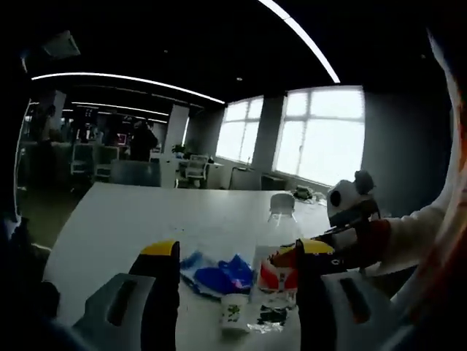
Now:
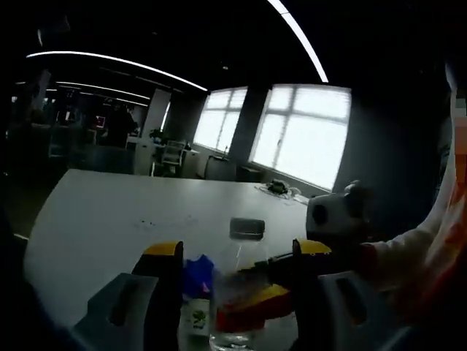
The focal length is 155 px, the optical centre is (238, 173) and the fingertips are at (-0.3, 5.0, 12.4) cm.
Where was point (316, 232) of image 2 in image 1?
[335, 215]
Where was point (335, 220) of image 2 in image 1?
[347, 199]
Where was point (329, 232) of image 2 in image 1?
[343, 209]
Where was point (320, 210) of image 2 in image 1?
[335, 194]
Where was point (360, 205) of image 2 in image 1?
[369, 184]
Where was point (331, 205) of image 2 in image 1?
[343, 188]
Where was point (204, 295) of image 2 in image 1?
[237, 290]
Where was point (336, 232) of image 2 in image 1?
[348, 208]
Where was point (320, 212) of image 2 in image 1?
[335, 195]
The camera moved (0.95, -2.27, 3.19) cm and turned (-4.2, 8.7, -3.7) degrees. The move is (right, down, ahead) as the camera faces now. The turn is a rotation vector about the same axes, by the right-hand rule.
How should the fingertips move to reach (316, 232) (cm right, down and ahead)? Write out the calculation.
In image 1: (335, 215)
Lens distortion: significant, but it mostly cancels in the depth
With the camera's turn undone = (335, 215) rotated by (4.2, -8.7, 3.7) degrees = (301, 205)
Disparity in y = 205 - 232 = -27 px
Pixels from centre = 205 - 173 = 32 px
Depth = (focal length * move down - pixels from centre * move ahead) / disparity = (155 * (-2.27) - 32 * 3.19) / (-27) = (-351.85 - 102.08) / (-27) = -453.93 / (-27) = 16.8 cm
Right of the camera: about 10.0 cm
Down from the camera: about 7.5 cm
Offset = (right, down, depth) - fingertips = (10.0, 7.5, 16.8) - (-0.3, 5.0, 12.4) = (10.3, 2.5, 4.4) cm
Between the fingers? no
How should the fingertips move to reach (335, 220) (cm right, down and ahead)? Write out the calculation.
In image 1: (347, 199)
Lens distortion: significant, but it mostly cancels in the depth
With the camera's turn undone = (347, 199) rotated by (4.2, -8.7, 3.7) degrees = (313, 191)
Disparity in y = 191 - 220 = -29 px
Pixels from centre = 191 - 173 = 18 px
Depth = (focal length * move down - pixels from centre * move ahead) / disparity = (155 * (-2.27) - 18 * 3.19) / (-29) = (-351.85 - 57.42) / (-29) = -409.27 / (-29) = 14.1 cm
Right of the camera: about 10.8 cm
Down from the camera: about 5.2 cm
Offset = (right, down, depth) - fingertips = (10.8, 5.2, 14.1) - (-0.3, 5.0, 12.4) = (11.1, 0.2, 1.7) cm
Between the fingers? no
